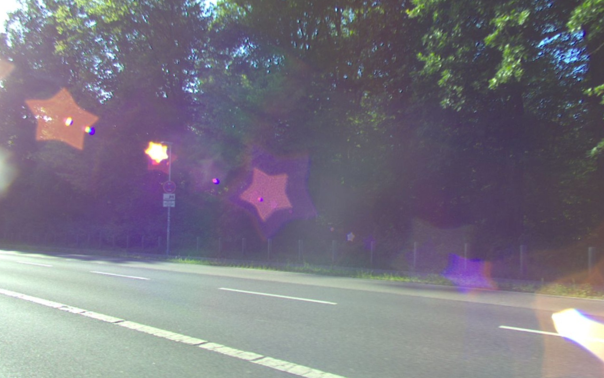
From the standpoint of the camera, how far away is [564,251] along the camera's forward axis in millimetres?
14581

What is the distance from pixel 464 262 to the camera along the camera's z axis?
15327mm

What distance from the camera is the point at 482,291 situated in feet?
31.5

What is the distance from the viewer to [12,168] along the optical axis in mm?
41469

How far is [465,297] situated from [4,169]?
43.7 metres

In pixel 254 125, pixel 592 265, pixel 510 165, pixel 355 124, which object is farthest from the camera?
pixel 355 124

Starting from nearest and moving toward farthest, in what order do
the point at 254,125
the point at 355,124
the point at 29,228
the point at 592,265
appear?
the point at 592,265, the point at 254,125, the point at 355,124, the point at 29,228

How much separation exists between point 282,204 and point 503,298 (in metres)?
14.2

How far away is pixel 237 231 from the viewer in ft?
83.0

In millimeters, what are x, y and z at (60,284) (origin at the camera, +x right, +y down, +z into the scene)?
(-6090, 2345, 11829)

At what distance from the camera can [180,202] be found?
1002 inches

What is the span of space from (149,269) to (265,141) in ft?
22.5

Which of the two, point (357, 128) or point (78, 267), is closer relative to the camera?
point (78, 267)

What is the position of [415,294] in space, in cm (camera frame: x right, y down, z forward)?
(229, 205, 935)

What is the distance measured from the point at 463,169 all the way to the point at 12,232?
3782cm

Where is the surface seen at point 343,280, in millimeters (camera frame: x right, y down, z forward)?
(1042, 2209, 11610)

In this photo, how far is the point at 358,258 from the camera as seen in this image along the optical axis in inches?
728

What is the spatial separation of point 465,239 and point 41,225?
35908 mm

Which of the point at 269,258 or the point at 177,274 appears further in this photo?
the point at 269,258

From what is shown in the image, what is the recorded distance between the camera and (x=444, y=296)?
9014 millimetres

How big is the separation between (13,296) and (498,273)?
12.4m

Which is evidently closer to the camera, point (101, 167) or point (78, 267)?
point (78, 267)

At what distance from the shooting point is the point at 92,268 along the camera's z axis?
53.5ft
